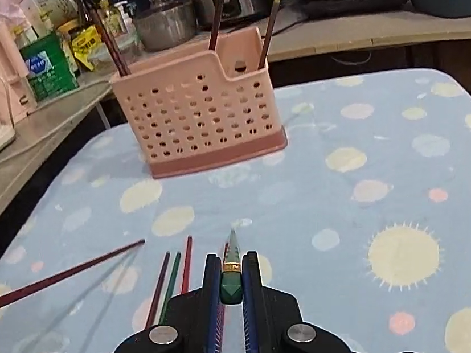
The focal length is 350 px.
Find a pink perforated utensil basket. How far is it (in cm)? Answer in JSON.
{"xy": [200, 108], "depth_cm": 40.7}
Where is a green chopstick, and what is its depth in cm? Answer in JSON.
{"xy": [175, 270], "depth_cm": 32.4}
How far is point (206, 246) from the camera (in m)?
0.340
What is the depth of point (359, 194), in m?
0.335
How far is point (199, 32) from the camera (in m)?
1.005
